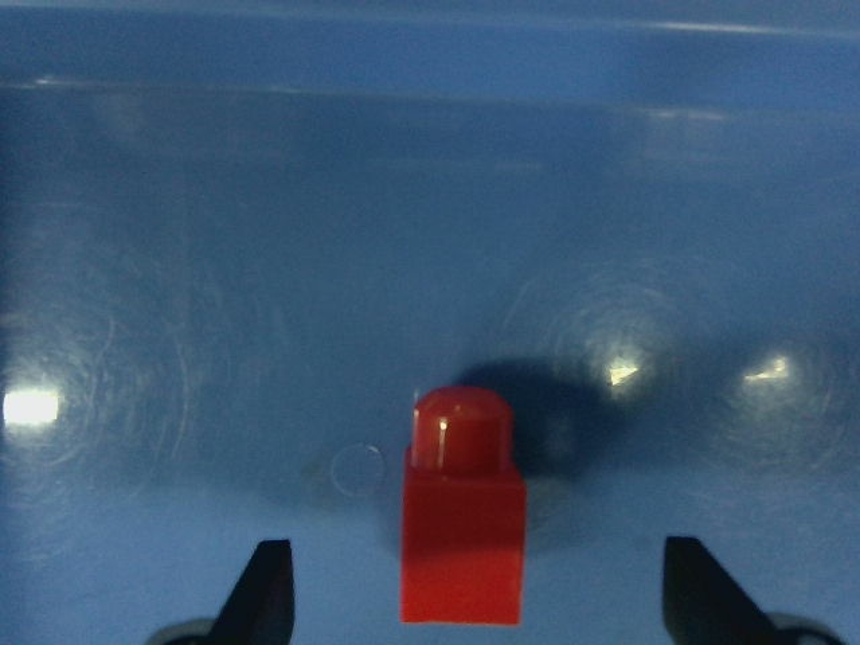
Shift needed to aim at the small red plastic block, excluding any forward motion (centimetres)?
0.5 cm left, 1.7 cm up

